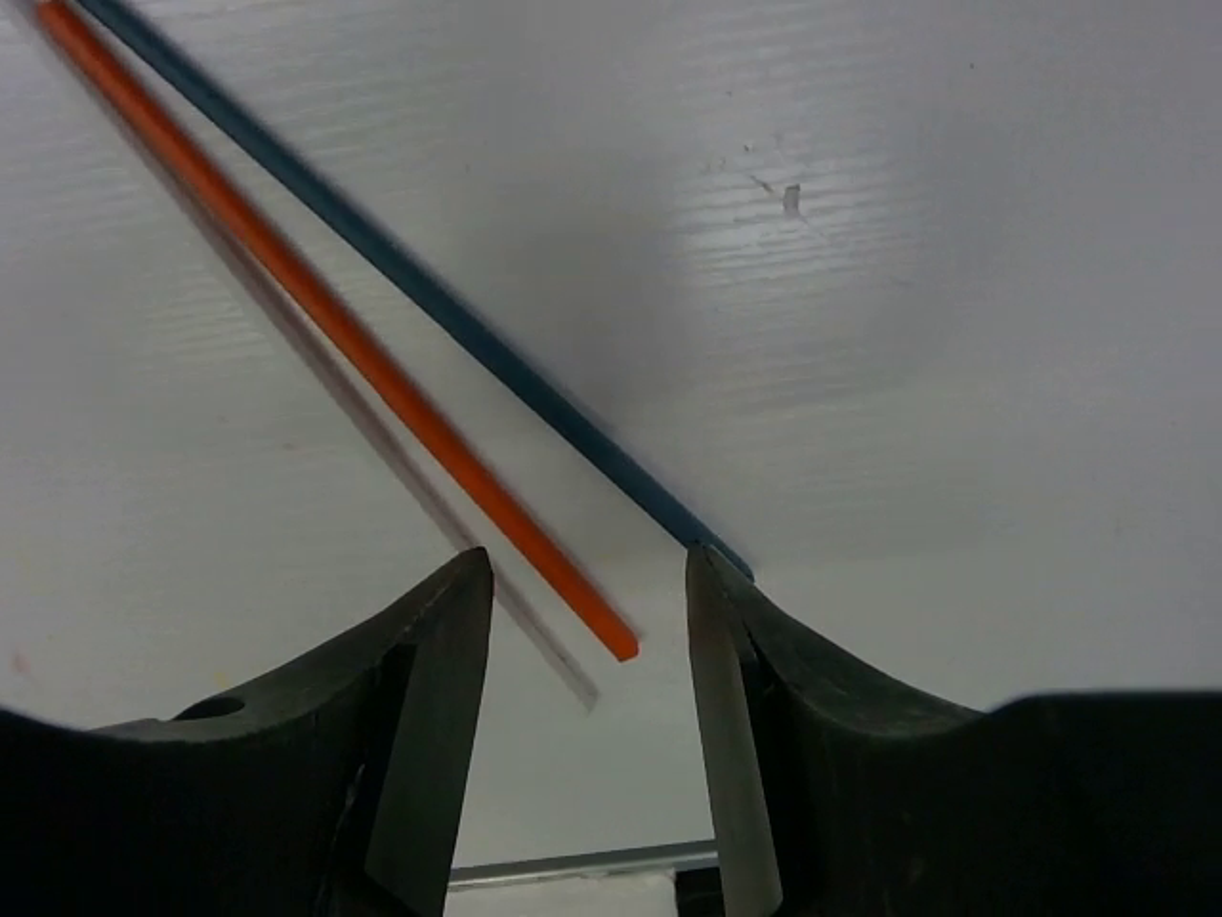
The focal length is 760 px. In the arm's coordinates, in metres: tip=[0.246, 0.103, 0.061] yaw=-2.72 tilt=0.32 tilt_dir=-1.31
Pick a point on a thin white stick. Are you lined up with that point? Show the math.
Thin white stick: pixel (231, 262)
Spot straight below the gripper: (584, 451)
Offset right in the image: about -0.070 m
Offset up in the image: about 0.050 m
Image right, in the arm's axes = (cos(yaw), sin(yaw)) = (cos(-2.72), sin(-2.72)) = (-0.912, -0.409)
Image up, in the arm's axes = (-sin(yaw), cos(yaw)) = (0.409, -0.912)
Move = offset right * image right + offset up * image up = -0.070 * (-0.912, -0.409) + 0.050 * (0.409, -0.912) = (0.084, -0.017) m
Target = tip + move = (0.246, 0.103) + (0.084, -0.017) = (0.330, 0.086) m
Distance to move = sqrt(0.084^2 + (-0.017)^2) = 0.086 m
Lined up (within 0.02 m)? 0.086 >= 0.02, so no
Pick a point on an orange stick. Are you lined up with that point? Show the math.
Orange stick: pixel (90, 56)
Spot straight below the gripper: (584, 451)
Offset right in the image: about -0.082 m
Offset up in the image: about 0.087 m
Image right, in the arm's axes = (cos(yaw), sin(yaw)) = (cos(-2.72), sin(-2.72)) = (-0.912, -0.409)
Image up, in the arm's axes = (-sin(yaw), cos(yaw)) = (0.409, -0.912)
Move = offset right * image right + offset up * image up = -0.082 * (-0.912, -0.409) + 0.087 * (0.409, -0.912) = (0.110, -0.046) m
Target = tip + move = (0.246, 0.103) + (0.110, -0.046) = (0.356, 0.057) m
Distance to move = sqrt(0.110^2 + (-0.046)^2) = 0.119 m
Lined up (within 0.02 m)? 0.119 >= 0.02, so no
